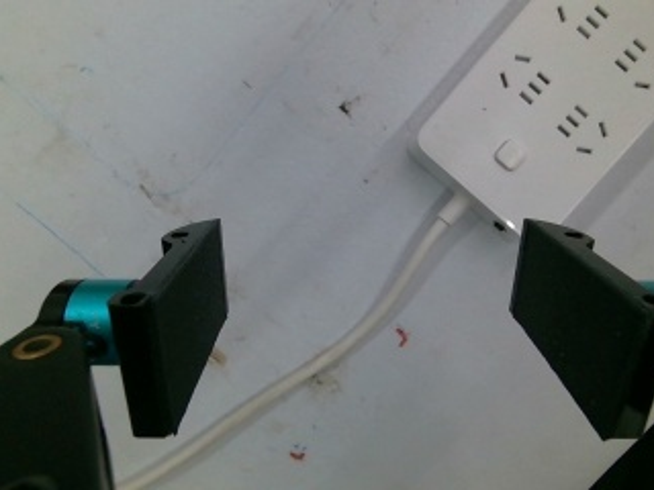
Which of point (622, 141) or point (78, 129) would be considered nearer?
point (622, 141)

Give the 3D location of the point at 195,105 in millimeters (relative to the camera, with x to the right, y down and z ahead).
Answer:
(-77, -82, 259)

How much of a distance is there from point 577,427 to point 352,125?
22.2 centimetres

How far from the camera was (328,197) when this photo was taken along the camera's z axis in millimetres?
258

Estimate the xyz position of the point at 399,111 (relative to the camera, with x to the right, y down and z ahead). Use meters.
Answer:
(0.042, -0.077, 0.254)

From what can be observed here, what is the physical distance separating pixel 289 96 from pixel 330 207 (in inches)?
2.68

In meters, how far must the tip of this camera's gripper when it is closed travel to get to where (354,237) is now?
0.147

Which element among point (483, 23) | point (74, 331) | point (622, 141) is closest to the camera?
point (74, 331)

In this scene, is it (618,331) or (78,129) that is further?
(78,129)

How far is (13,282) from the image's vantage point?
269 millimetres

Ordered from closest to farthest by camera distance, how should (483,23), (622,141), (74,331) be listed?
1. (74,331)
2. (622,141)
3. (483,23)

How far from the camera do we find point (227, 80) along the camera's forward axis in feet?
0.845

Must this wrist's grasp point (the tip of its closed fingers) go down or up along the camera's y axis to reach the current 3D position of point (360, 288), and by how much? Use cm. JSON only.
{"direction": "down", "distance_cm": 2.4}

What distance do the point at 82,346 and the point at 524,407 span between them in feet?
0.850

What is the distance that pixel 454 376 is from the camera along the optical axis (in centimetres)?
26.1

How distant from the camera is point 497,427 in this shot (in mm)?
262

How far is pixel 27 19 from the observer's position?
0.853ft

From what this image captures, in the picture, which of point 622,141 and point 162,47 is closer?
point 622,141

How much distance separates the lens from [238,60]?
0.843 ft

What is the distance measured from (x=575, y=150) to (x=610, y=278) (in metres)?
0.170

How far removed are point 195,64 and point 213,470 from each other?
9.59 inches

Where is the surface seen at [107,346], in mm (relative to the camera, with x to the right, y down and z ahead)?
(-39, 18, 79)

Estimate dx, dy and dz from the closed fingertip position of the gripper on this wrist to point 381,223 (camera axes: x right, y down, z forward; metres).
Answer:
(0.020, -0.014, 0.146)

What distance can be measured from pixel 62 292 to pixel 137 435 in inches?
1.19

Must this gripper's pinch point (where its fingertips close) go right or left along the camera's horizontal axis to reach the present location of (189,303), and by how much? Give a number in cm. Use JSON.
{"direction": "left", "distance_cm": 3.9}

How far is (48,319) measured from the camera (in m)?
0.080

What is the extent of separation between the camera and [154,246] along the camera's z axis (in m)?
0.264
